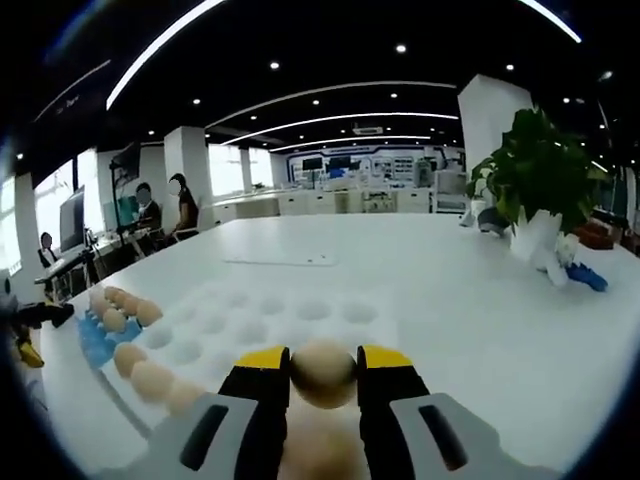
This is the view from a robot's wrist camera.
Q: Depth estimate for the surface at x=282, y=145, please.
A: around 5.76 metres
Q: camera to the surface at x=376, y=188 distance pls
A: around 2.68 metres
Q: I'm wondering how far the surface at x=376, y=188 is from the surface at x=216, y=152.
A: around 4.73 metres
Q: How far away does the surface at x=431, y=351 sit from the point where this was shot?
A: around 0.19 metres
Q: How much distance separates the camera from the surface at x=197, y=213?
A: around 2.02 metres
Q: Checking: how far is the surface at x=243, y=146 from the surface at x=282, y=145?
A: around 1.21 metres
